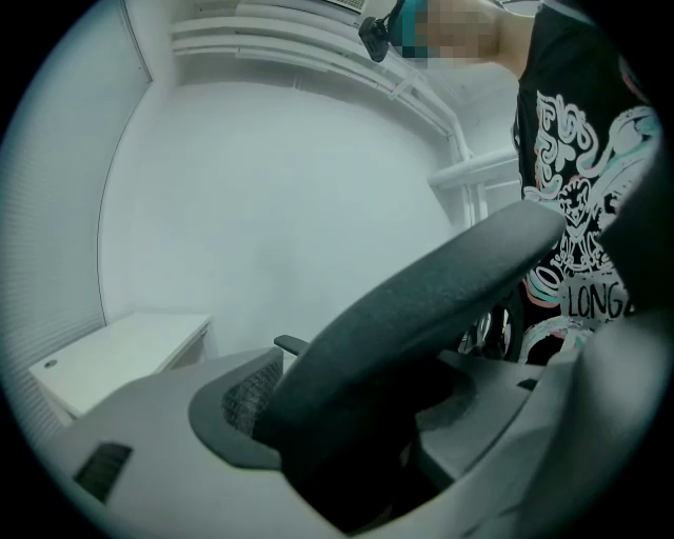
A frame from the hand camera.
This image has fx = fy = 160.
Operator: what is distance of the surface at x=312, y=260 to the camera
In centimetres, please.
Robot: 110.9 cm
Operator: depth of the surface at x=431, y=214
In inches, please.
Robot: 64.5 in
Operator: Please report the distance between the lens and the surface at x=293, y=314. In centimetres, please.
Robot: 107.1 cm
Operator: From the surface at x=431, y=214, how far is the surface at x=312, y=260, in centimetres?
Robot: 149.8 cm
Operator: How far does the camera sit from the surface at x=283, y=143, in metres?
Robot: 0.962 m
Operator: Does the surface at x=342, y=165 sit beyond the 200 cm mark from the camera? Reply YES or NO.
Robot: NO
